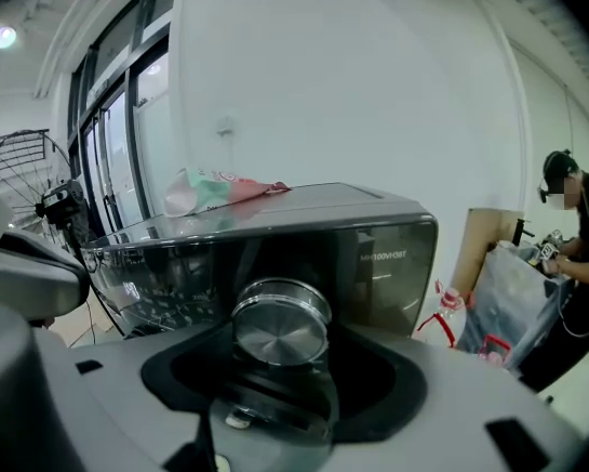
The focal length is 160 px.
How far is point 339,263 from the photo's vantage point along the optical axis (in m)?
0.092

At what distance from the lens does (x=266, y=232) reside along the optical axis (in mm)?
91

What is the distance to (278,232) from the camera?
9.0 cm

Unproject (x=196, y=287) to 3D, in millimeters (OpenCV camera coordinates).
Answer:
(-73, 38, 105)

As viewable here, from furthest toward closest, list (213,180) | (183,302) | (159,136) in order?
1. (159,136)
2. (213,180)
3. (183,302)

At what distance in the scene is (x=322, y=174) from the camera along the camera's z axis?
79.3 centimetres

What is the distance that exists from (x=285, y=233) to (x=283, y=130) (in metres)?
0.836

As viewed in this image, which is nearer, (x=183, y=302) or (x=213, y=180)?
(x=183, y=302)

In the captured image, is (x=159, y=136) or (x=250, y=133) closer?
(x=250, y=133)

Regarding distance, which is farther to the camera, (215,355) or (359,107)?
(359,107)

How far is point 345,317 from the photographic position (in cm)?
10.3

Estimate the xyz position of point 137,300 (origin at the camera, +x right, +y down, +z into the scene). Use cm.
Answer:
(-17.1, 6.9, 12.4)

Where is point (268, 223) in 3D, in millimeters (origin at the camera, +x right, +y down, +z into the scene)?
(-16, -8, 98)

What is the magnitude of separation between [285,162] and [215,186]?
2.076 feet

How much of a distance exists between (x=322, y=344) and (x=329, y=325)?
0.013 meters

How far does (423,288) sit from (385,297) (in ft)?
0.094

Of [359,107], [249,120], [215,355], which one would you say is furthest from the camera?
[249,120]

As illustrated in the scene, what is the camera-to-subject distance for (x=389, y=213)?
0.088m

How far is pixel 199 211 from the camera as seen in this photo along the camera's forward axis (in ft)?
0.783

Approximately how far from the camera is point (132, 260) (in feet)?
0.361

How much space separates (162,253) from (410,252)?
171 millimetres

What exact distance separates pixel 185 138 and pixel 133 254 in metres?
1.074

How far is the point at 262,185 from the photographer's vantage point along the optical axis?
13.20 inches
